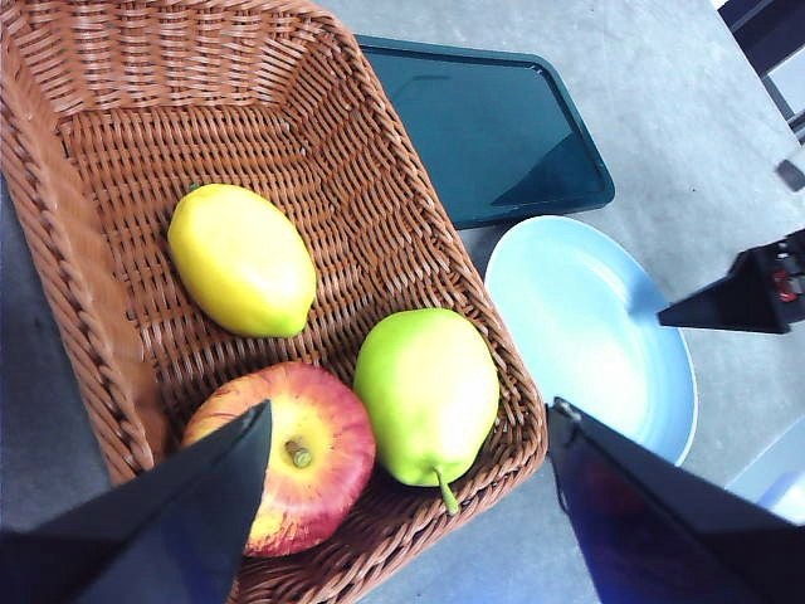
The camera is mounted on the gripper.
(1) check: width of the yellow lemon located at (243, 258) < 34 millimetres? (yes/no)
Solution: No.
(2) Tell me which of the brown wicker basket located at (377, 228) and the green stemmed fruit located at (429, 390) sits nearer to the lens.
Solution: The green stemmed fruit.
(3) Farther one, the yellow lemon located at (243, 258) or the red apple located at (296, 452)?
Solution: The yellow lemon.
